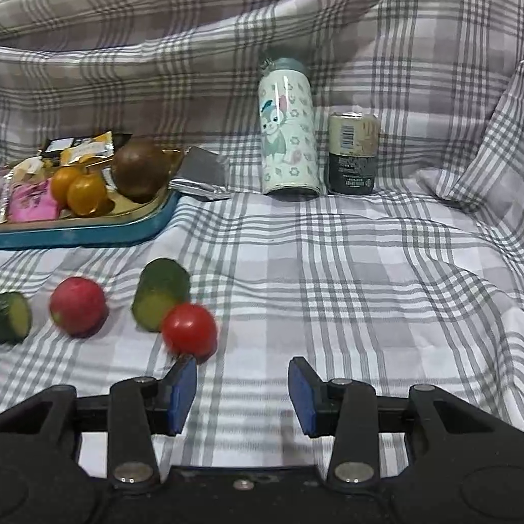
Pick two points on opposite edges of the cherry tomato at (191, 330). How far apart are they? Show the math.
True span ≈ 3.4 cm
Edges: (162, 323), (216, 337)
Apparent span = √((216 - 162)² + (337 - 323)²) = 56 px
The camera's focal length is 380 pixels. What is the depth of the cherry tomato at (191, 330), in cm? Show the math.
Distance from the camera = focal length · true span / apparent span = 380 · 3.4 / 56 = 23.1 cm
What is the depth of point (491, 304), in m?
0.23
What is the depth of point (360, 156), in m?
0.39
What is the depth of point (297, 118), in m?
0.39
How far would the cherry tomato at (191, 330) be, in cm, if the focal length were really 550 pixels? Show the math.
Distance from the camera = focal length · true span / apparent span = 550 · 3.4 / 56 = 33.4 cm
